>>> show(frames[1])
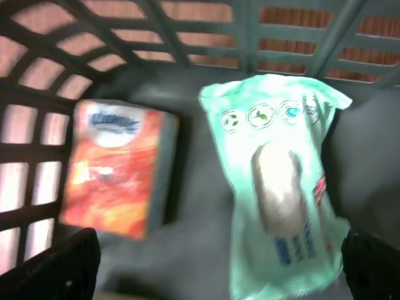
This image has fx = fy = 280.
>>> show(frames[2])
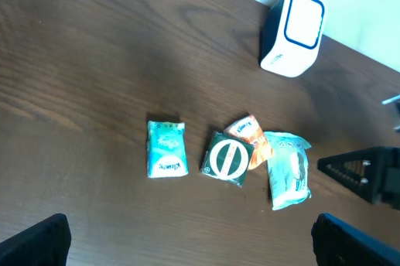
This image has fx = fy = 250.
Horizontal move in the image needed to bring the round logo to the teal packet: left.
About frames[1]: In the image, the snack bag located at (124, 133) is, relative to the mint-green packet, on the left.
